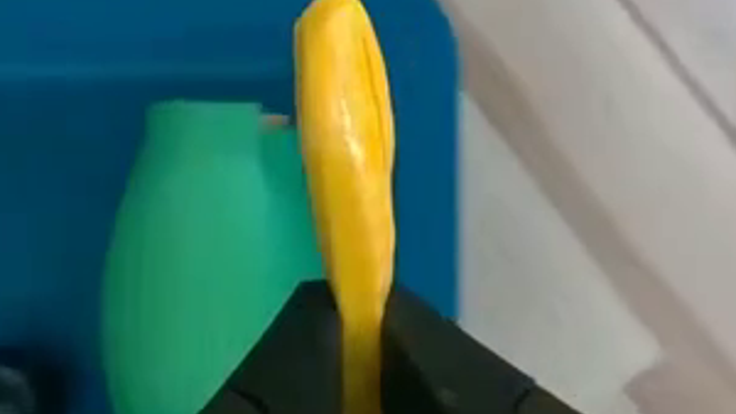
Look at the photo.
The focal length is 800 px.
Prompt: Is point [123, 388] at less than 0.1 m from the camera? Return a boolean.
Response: false

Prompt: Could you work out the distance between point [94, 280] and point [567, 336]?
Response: 0.114 m

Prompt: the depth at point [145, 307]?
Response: 0.157 m

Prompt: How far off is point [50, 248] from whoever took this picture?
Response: 0.191 m

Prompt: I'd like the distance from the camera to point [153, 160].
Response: 0.159 m

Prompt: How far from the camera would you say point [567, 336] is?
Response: 0.195 m

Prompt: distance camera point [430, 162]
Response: 0.135 m

